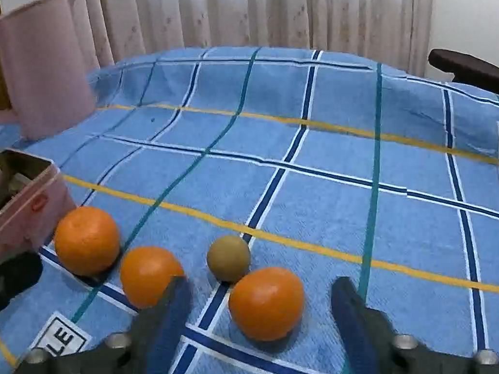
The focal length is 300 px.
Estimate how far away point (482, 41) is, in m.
1.49
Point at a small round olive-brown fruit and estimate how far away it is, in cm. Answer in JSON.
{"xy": [227, 255], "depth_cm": 16.2}
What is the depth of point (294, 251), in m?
0.18
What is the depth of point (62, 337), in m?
0.14
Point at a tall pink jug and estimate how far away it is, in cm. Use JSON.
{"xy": [36, 40], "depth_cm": 27.7}
